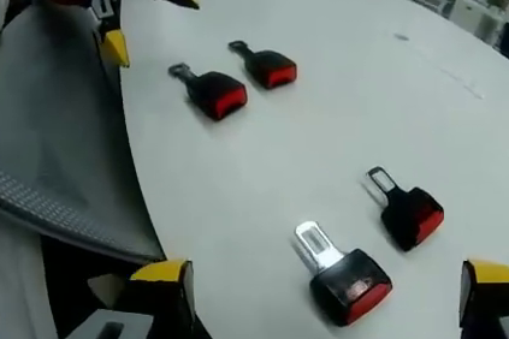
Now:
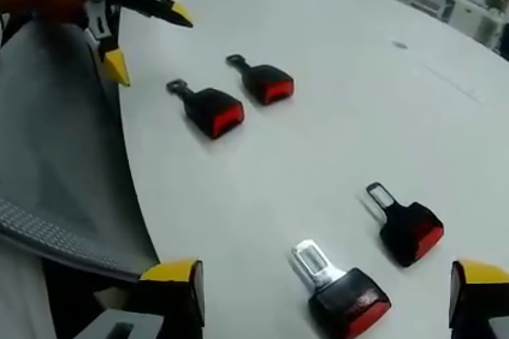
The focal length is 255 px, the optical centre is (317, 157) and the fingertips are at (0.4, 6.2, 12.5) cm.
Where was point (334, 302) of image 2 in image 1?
[336, 283]
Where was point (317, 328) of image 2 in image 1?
[318, 310]
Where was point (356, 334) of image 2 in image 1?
[358, 316]
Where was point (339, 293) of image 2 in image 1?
[341, 275]
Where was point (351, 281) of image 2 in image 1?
[353, 263]
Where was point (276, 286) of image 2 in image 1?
[277, 268]
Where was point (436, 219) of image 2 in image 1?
[436, 204]
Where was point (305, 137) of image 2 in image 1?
[307, 122]
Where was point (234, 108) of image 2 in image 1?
[237, 91]
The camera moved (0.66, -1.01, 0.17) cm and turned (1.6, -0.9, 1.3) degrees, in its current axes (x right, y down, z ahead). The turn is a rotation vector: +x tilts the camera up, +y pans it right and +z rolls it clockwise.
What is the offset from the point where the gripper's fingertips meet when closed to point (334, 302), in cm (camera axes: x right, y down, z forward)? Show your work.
Same point in image 1: (336, 283)
Lens distortion: too large to triangulate
Estimated depth ~ 16.2 cm
Right of the camera ~ 1.2 cm
Down from the camera ~ 10.5 cm
Offset = (right, down, depth) - fingertips = (1.2, 10.5, 16.2) - (0.4, 6.2, 12.5) = (0.8, 4.3, 3.7) cm
If I closed now, would that point be between the fingertips? no
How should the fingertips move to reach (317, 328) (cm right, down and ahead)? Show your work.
Same point in image 1: (318, 310)
Lens distortion: too large to triangulate
Estimated depth ~ 16.6 cm
Right of the camera ~ 0.0 cm
Down from the camera ~ 13.4 cm
Offset = (right, down, depth) - fingertips = (0.0, 13.4, 16.6) - (0.4, 6.2, 12.5) = (-0.4, 7.2, 4.1) cm
If I closed now, would that point be between the fingertips? no
